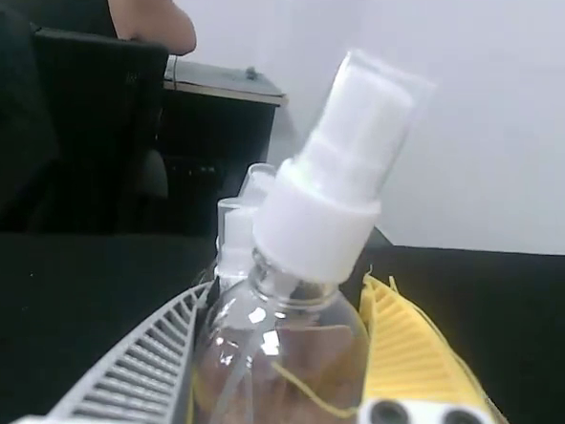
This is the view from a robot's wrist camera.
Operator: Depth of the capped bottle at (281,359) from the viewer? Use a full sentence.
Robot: The distance from the camera to the capped bottle at (281,359) is 97 millimetres.
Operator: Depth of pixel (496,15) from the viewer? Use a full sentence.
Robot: The distance from the camera to pixel (496,15) is 894 millimetres.
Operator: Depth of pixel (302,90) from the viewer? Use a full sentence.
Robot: The distance from the camera to pixel (302,90) is 1647 millimetres.
